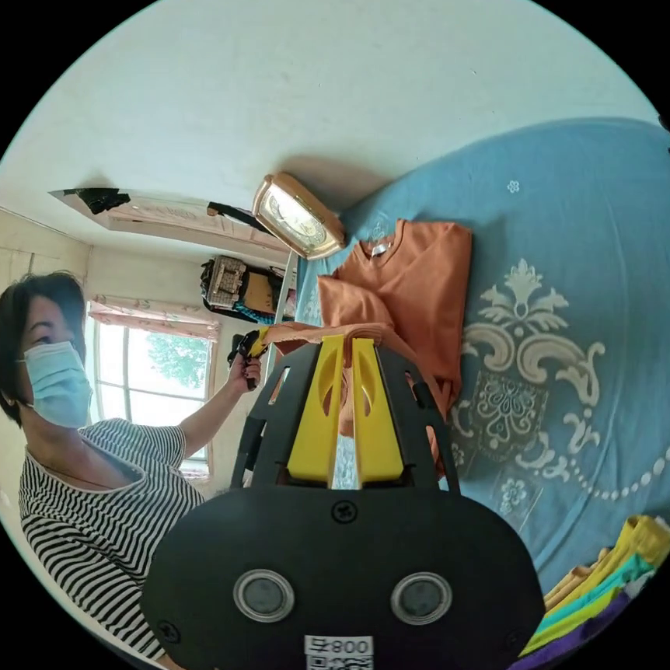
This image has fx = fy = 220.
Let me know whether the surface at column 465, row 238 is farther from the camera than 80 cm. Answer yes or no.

No.

